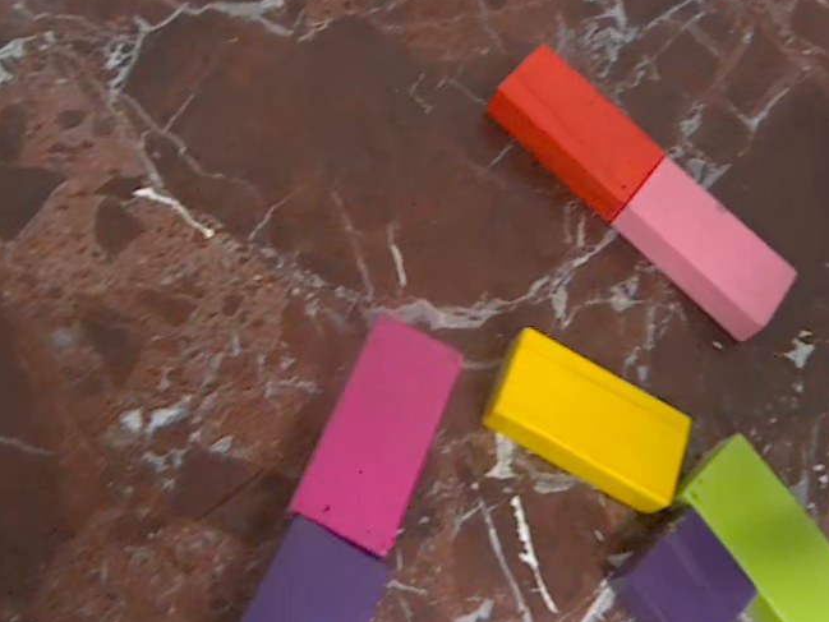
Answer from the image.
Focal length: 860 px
Would you mind estimating how wide the pink block at column 371, row 454 is?
=> about 2.8 centimeters
How far does the camera sit from the pink block at column 371, row 454?
=> about 23.9 centimeters
Tell me how wide the yellow rectangular block at column 618, row 437 is.
=> about 3.2 centimeters
depth of the yellow rectangular block at column 618, row 437
=> about 26.1 centimeters
Actual length of the pink block at column 371, row 454, please.
=> about 5.9 centimeters
